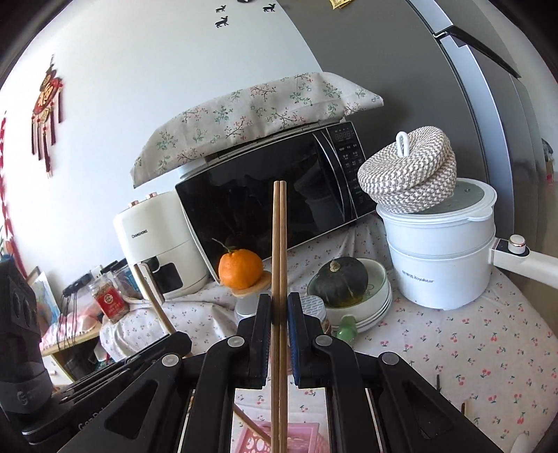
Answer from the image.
### Relative position in the image: is the white electric pot at (444,249) right or left of the squash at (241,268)?
Right

### Considering only width, is the squash narrow enough to pass between fingers opened to 3 cm? (yes/no)
No

### Which is it for the squash to reach the white electric pot at (444,249): farther from the camera, or closer to it?
Closer

